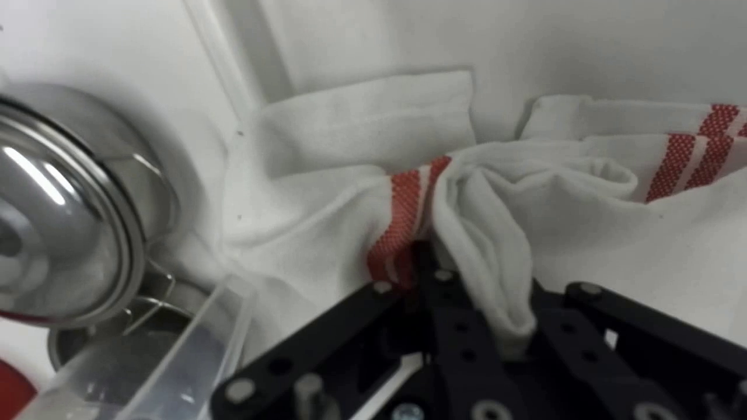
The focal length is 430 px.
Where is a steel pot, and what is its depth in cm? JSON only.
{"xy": [86, 196], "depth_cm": 16.4}
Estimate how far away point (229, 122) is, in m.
0.184
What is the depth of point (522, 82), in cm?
17.2
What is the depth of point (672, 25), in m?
0.160
